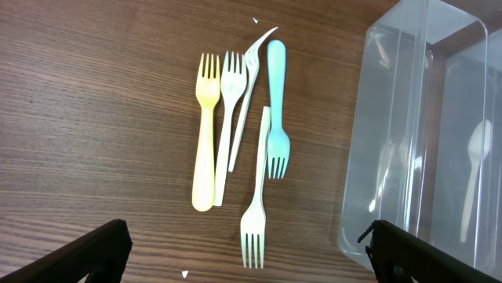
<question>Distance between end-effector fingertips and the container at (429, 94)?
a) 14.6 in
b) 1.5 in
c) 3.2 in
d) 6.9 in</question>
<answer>a</answer>
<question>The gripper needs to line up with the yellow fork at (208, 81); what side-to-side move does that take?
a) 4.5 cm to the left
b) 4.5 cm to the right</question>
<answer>a</answer>
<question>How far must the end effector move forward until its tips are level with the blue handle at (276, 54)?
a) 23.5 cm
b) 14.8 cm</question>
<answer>a</answer>
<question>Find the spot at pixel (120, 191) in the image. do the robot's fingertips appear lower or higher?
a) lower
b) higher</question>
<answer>a</answer>
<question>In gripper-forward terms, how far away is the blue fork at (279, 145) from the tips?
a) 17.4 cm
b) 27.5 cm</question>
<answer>a</answer>
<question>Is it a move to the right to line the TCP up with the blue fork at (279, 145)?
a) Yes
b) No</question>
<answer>a</answer>
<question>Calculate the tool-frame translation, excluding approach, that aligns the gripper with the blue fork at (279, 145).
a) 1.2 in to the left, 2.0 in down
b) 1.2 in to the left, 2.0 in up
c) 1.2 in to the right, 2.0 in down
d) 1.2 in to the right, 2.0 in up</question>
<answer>c</answer>
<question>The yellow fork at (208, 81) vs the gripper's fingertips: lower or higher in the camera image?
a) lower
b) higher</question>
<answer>b</answer>
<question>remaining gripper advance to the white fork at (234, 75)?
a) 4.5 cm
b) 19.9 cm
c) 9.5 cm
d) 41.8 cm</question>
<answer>b</answer>
